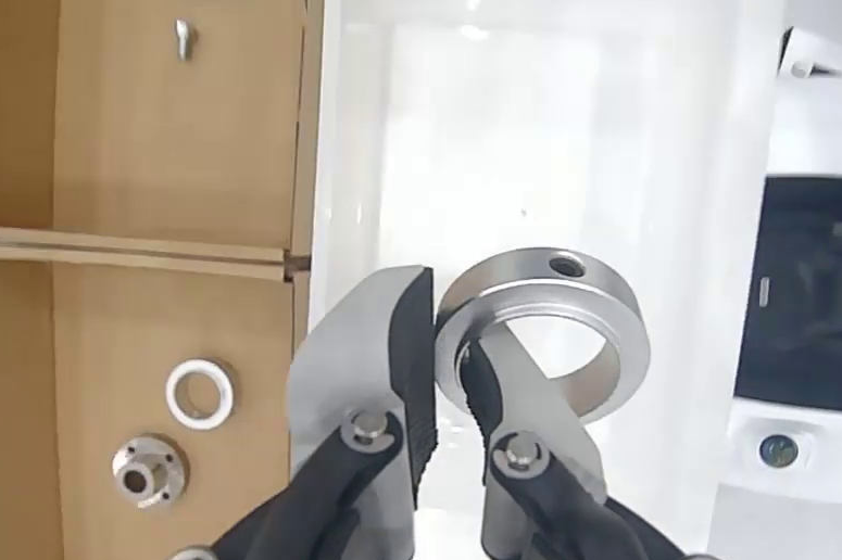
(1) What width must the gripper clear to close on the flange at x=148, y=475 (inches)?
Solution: Just about 2.2 inches.
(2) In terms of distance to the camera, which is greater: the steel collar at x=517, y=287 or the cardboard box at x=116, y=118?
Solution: The cardboard box is further.
